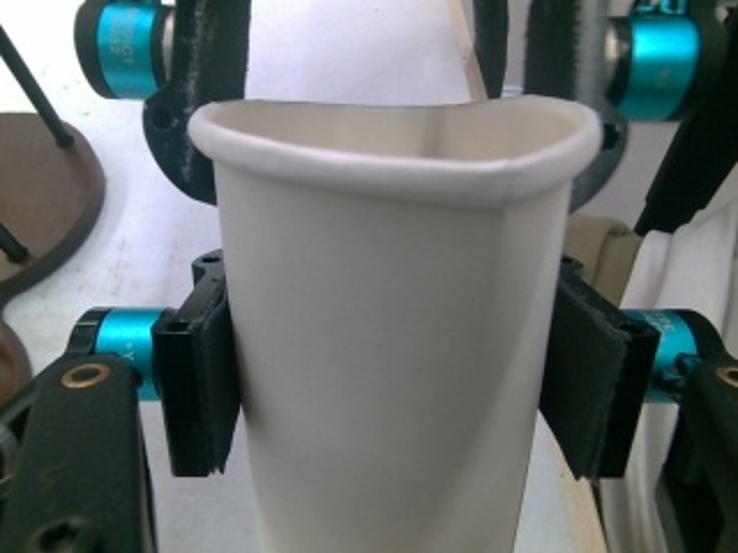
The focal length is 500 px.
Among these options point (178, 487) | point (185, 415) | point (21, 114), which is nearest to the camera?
point (185, 415)

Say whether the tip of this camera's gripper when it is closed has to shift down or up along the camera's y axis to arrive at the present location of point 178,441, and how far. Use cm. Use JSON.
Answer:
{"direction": "down", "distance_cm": 2.0}

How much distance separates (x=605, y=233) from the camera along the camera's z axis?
1.061ft

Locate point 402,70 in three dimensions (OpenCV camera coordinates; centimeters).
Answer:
(1.8, -11.7, 28.3)

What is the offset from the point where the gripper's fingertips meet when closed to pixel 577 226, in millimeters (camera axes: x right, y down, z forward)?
(131, -38, 219)

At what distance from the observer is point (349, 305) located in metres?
0.064

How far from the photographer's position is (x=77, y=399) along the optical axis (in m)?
0.061

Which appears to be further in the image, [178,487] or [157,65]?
[178,487]

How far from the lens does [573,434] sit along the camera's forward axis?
8.6cm

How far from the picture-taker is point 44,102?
0.205 m

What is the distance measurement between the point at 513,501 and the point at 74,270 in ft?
0.623

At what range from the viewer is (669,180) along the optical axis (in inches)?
16.56

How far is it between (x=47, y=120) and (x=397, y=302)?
22.1cm

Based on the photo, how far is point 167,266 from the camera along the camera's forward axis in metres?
0.203

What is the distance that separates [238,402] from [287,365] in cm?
2.2

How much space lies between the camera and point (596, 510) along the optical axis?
0.540 feet

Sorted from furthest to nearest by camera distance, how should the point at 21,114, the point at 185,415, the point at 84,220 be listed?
the point at 21,114 → the point at 84,220 → the point at 185,415

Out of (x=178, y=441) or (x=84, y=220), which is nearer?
(x=178, y=441)

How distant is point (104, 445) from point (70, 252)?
178 mm

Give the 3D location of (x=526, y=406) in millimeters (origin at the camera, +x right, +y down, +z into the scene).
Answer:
(25, 21, 81)

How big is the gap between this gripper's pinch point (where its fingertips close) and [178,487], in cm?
10.2

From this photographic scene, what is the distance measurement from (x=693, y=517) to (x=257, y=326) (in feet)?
0.218

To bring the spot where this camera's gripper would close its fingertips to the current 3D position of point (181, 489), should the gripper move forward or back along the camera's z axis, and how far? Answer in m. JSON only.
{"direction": "forward", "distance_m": 0.045}

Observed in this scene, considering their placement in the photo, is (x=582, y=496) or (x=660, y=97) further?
(x=582, y=496)

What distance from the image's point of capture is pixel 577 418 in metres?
0.085

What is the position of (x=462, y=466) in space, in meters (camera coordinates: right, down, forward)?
(0.014, 0.029, 0.077)

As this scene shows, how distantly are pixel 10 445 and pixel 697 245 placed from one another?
0.327 m
